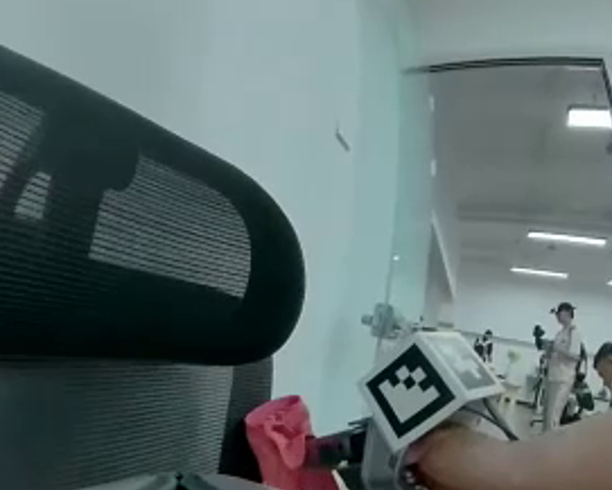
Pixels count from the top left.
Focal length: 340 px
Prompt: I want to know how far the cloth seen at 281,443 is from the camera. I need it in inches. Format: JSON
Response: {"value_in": 11.6}

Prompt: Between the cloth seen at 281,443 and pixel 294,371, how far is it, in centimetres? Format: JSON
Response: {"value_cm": 37.8}

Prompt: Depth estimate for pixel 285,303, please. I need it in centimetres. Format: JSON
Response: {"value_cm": 27.0}

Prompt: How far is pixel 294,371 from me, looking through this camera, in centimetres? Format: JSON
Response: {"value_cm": 66.8}

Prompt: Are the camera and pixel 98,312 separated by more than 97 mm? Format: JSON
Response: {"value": true}

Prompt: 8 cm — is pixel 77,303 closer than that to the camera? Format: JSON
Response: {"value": false}

